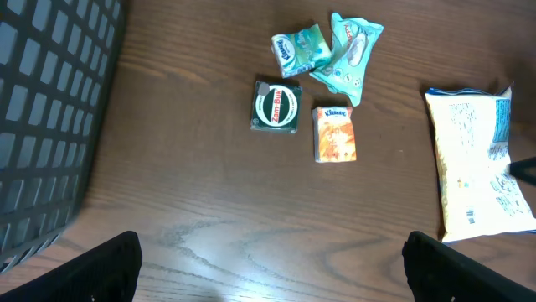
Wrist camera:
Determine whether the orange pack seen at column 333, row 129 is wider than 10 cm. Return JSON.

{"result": false}

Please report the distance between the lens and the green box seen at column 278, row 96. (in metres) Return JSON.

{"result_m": 0.362}

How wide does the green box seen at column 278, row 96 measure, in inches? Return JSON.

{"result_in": 2.4}

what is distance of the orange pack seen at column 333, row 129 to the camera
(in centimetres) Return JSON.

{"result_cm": 35.6}

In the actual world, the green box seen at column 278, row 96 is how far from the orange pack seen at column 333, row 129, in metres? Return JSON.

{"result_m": 0.085}

